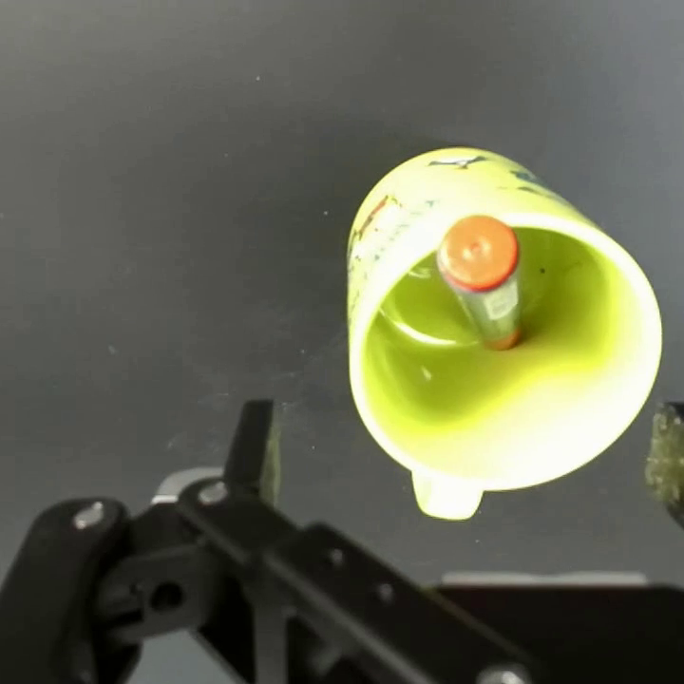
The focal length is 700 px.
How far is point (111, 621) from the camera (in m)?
0.108
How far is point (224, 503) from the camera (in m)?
0.113
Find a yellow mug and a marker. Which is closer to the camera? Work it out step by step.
Yellow mug: at (492, 419), depth: about 24.5 cm
Marker: at (480, 248), depth: about 15.9 cm
Compare the depths: 15.9 < 24.5
Closer to the camera: marker
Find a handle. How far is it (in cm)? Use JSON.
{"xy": [450, 500], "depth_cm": 24.5}
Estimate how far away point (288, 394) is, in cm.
31.5
